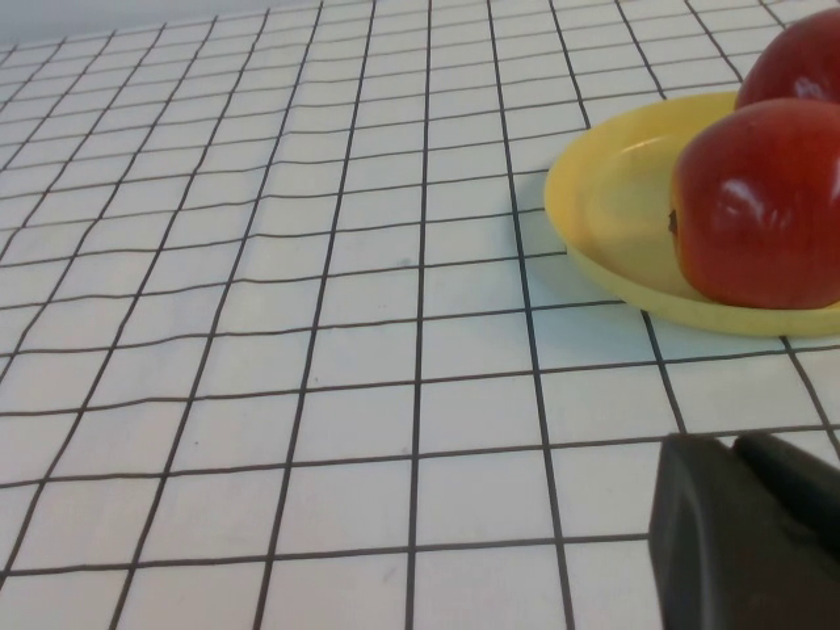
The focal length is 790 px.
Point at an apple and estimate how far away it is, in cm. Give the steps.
Location: (756, 180)
Edge pixels: (755, 104), (755, 306)
Size in pixels = 306 - 104 = 202 px
True size ~ 7.3 cm
Depth = focal length * true size / size in pixels = 790 * 7.3 / 202 = 28.5 cm
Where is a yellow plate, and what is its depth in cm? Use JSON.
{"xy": [608, 187], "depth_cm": 40.6}
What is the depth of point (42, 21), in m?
0.77
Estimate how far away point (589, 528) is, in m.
0.26
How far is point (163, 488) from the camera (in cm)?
29.8
